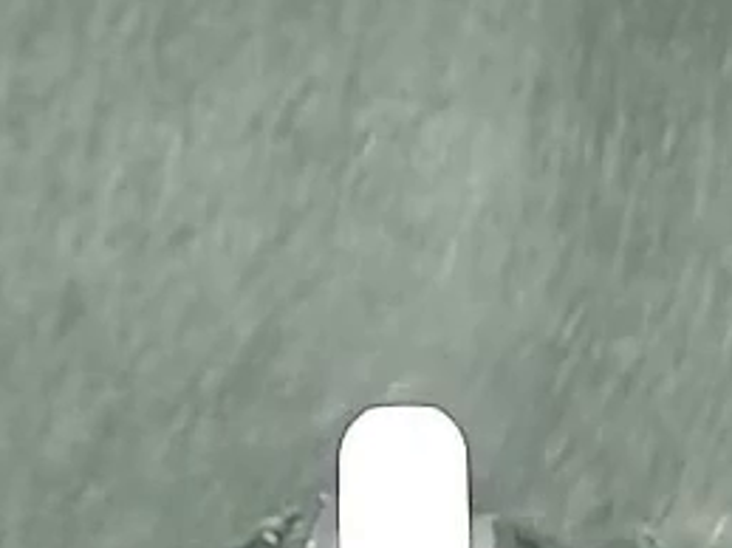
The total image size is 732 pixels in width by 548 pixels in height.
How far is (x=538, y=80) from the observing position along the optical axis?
0.410 ft

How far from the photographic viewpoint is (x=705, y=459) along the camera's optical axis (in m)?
0.122

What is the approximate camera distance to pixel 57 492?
0.117 metres

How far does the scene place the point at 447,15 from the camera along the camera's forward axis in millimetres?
125

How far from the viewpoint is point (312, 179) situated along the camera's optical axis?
4.81 inches

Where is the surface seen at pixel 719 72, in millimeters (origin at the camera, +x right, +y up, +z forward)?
(35, 20, 127)

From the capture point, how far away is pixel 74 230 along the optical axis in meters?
0.120

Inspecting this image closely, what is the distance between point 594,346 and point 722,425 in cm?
1.5

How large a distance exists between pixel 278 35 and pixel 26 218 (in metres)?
0.029

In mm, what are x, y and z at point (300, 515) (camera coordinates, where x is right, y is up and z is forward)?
(-6, -22, 117)

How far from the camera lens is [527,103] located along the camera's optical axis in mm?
125

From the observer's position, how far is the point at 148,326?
0.392ft

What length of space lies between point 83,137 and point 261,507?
3.8cm

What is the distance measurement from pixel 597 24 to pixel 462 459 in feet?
0.146

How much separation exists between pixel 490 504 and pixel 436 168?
32 millimetres

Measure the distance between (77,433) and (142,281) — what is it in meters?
0.015

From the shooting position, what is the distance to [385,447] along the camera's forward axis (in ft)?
0.386

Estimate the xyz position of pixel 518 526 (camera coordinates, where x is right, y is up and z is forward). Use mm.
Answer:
(14, -24, 118)
